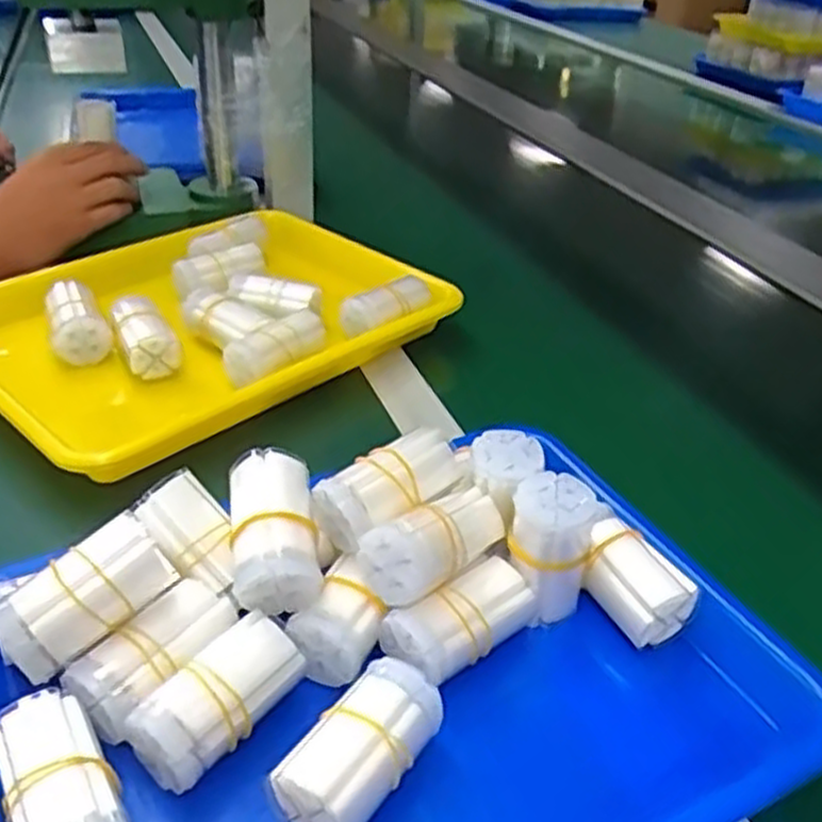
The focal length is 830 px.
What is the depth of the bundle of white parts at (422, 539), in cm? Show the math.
Edge pixels: (366, 581), (497, 508)
Actual size ≈ 7.0 cm
Size in the image = √((497 - 366)² + (581 - 508)²) = 150 px
Distance from the camera = focal length × actual size / size in the image = 830 × 7.0 / 150 = 38.7 cm
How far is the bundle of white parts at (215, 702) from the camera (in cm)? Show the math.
Edge pixels: (143, 766), (286, 635)
Actual size ≈ 7.9 cm
Size in the image = √((286 - 143)² + (766 - 635)²) = 194 px
Distance from the camera = focal length × actual size / size in the image = 830 × 7.9 / 194 = 33.8 cm
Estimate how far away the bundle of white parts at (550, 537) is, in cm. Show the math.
Edge pixels: (581, 481), (539, 622)
Actual size ≈ 7.1 cm
Size in the image = √((581 - 539)² + (622 - 481)²) = 147 px
Distance from the camera = focal length × actual size / size in the image = 830 × 7.1 / 147 = 40.1 cm
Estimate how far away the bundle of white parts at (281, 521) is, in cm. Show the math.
Edge pixels: (270, 447), (276, 615)
Actual size ≈ 7.7 cm
Size in the image = √((276 - 270)² + (615 - 447)²) = 168 px
Distance from the camera = focal length × actual size / size in the image = 830 × 7.7 / 168 = 38.0 cm
